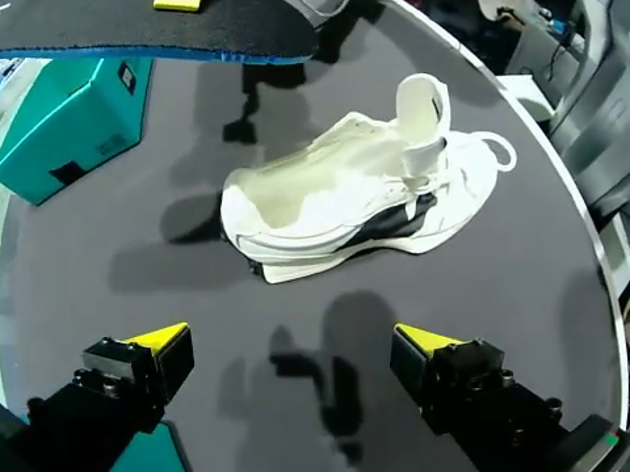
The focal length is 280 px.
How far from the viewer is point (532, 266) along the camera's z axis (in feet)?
0.863

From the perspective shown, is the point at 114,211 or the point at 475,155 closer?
the point at 475,155

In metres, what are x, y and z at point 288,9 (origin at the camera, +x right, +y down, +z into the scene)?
(-0.013, -0.122, 0.113)

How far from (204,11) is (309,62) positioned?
366 mm

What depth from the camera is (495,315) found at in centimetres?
24.9

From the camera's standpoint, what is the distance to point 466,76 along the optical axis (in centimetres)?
38.0

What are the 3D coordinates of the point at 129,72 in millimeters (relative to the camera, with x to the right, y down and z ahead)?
(-316, -280, 335)

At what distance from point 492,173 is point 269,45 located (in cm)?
26.2

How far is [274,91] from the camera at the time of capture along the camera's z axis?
37.4 cm

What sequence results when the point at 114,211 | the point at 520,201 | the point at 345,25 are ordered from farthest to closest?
the point at 345,25, the point at 114,211, the point at 520,201

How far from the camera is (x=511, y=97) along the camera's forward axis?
365 millimetres

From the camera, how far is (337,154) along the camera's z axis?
23.0 cm

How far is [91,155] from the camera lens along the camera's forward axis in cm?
32.5

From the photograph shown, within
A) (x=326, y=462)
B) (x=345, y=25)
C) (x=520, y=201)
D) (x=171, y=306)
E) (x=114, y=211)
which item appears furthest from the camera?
(x=345, y=25)

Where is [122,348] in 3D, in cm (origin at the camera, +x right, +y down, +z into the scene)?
(-5.5, 3.3, 6.2)

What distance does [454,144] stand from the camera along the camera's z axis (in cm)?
22.5

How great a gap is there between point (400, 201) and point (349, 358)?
15.3 centimetres

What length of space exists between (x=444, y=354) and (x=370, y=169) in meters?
0.203

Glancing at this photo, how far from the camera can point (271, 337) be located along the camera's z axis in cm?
25.7

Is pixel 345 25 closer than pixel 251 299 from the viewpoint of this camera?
No

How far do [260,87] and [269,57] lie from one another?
1.075 ft

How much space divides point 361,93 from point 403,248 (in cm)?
23.8

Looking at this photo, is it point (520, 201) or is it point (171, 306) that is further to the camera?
point (520, 201)
